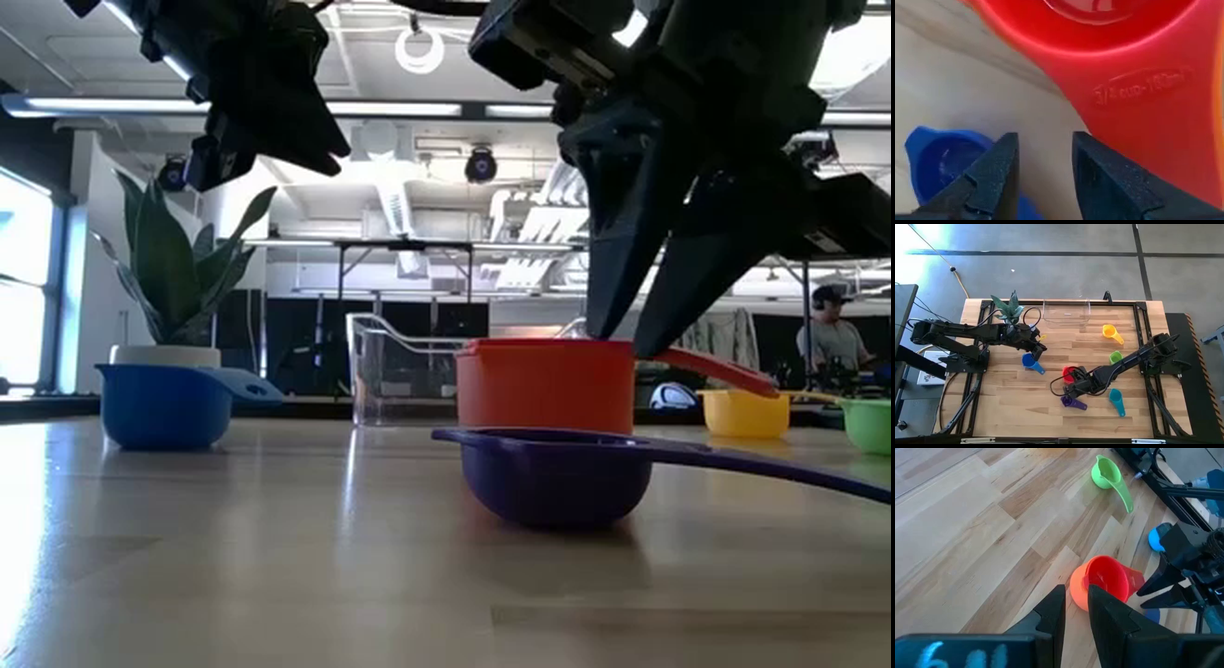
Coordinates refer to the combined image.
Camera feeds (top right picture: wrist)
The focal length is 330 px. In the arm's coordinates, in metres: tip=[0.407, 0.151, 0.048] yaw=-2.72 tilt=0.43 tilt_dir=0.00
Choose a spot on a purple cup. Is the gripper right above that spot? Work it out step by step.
Purple cup: at (945, 158)
Where the gripper would land: (1083, 109)
Offset right in the picture ≈ -0.068 m
Offset up in the picture ≈ -0.030 m
Picture right, in the arm's axes = (cos(yaw), sin(yaw)) = (cos(-2.72), sin(-2.72)) = (-0.912, -0.409)
Picture up, in the arm's axes = (-sin(yaw), cos(yaw)) = (0.409, -0.912)
Move = offset right × picture right + offset up × picture up = -0.068 × (-0.912, -0.409) + (-0.030) × (0.409, -0.912) = (0.050, 0.055) m
Goal = tip + move = (0.407, 0.151) + (0.050, 0.055) = (0.457, 0.206) m
Length of the move = √(0.050² + 0.055²) = 0.074 m
Lined up (within 0.02 m)? 0.074 ≥ 0.02, so no
